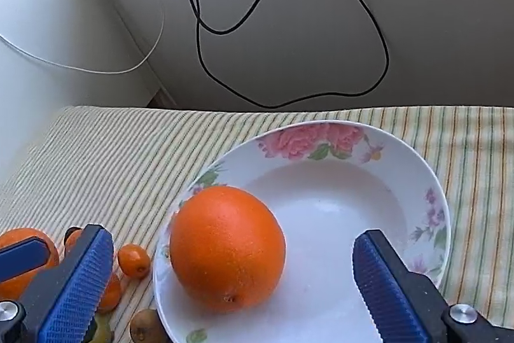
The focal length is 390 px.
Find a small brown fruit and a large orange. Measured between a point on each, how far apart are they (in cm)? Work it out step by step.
Small brown fruit: pixel (146, 329), depth ≈ 21.6 cm
Large orange: pixel (228, 248), depth ≈ 18.7 cm
Difference across the image ≈ 8.2 cm
Depth difference = 21.6 - 18.7 = 2.9 cm
Total distance = √(difference across the image² + depth difference²) = √(8.2² + 2.9²) = 8.7 cm
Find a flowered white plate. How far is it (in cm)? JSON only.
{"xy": [412, 175], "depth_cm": 20.9}
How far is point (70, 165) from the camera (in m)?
0.43
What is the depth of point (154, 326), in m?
0.22
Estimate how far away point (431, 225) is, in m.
0.18
